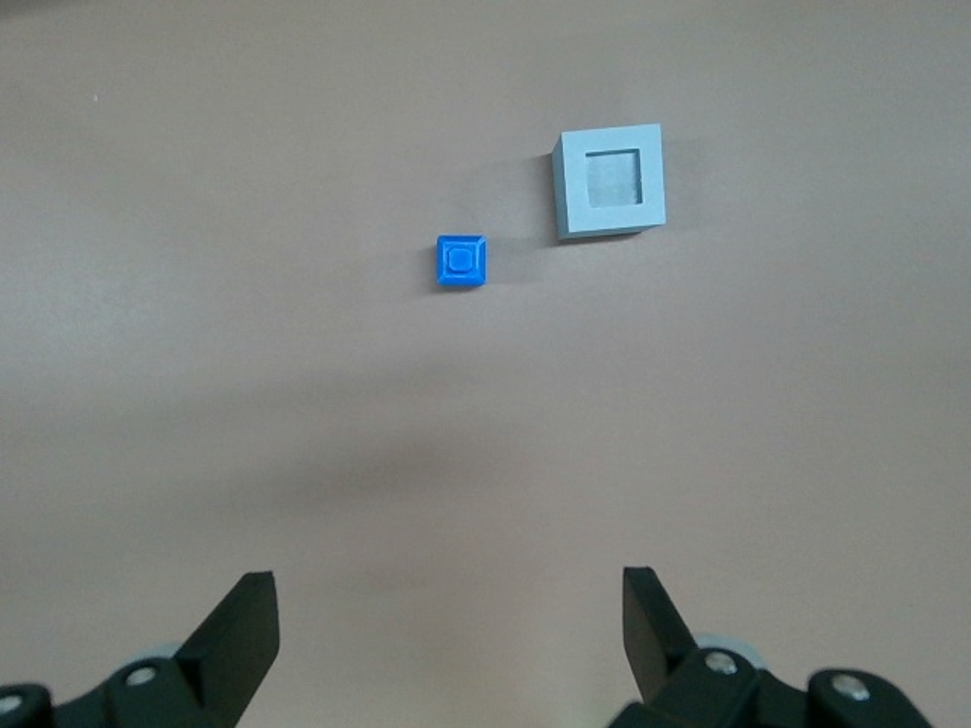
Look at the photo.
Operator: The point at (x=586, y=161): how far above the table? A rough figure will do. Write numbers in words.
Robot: eight centimetres
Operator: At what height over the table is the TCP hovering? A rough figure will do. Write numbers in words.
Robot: forty-eight centimetres
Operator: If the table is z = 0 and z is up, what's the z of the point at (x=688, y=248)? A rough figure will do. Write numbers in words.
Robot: zero centimetres
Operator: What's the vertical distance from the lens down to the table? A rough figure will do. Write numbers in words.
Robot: sixty-three centimetres
